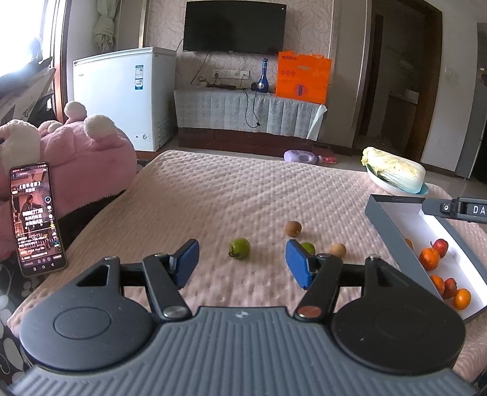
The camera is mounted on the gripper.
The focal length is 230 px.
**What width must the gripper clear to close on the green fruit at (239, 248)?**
Around 2.8 centimetres across.

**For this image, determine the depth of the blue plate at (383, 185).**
The camera is 48.0 centimetres from the blue plate at (383, 185).

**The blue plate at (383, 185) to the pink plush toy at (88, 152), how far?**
About 62.5 centimetres apart.

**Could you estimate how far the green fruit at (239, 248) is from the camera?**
Looks like 28.2 centimetres.

